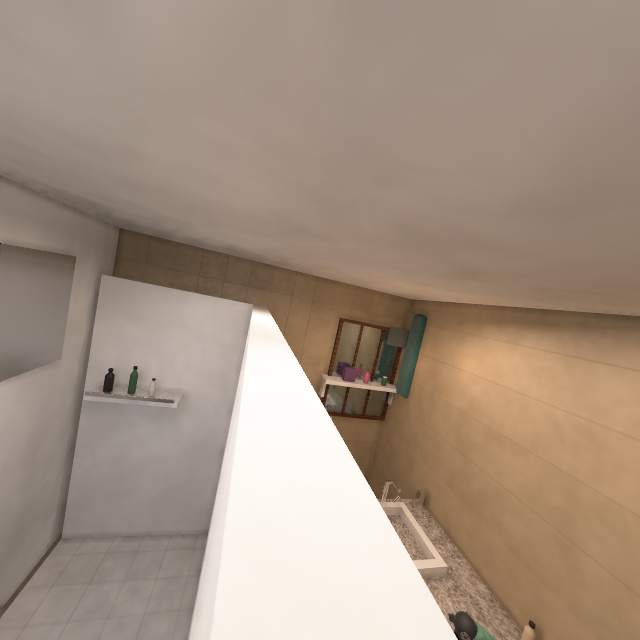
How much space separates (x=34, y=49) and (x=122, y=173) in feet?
1.563

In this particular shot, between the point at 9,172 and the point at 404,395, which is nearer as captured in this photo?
the point at 9,172

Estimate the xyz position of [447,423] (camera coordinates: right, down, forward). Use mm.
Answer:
(1059, 860, 2108)

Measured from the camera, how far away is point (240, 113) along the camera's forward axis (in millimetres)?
381

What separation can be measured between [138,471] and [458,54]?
3.002 m

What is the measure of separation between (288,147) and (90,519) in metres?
3.205

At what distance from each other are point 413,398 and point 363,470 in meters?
1.195

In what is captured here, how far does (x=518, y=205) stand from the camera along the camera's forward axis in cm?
46.7

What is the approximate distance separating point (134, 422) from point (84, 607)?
116.5cm

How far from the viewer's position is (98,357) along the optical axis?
6.569ft

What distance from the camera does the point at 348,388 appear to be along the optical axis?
280.9 cm

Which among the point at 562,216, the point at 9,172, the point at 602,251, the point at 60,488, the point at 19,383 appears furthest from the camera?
the point at 60,488

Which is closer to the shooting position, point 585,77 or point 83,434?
point 585,77

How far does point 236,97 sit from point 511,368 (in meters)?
2.039

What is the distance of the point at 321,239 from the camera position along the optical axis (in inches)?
41.01

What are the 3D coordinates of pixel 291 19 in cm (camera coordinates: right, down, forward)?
(-2.6, -27.9, 23.6)

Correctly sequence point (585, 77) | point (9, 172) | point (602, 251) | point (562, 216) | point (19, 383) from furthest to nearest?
point (19, 383)
point (9, 172)
point (602, 251)
point (562, 216)
point (585, 77)

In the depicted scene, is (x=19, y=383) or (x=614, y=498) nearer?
(x=614, y=498)

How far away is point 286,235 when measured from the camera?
1105 mm

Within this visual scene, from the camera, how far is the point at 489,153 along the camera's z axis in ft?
1.154

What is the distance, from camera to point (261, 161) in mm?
511

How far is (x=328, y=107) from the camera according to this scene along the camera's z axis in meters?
0.332

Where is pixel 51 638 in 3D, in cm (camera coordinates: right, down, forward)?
(-164.5, 195.1, 155.5)
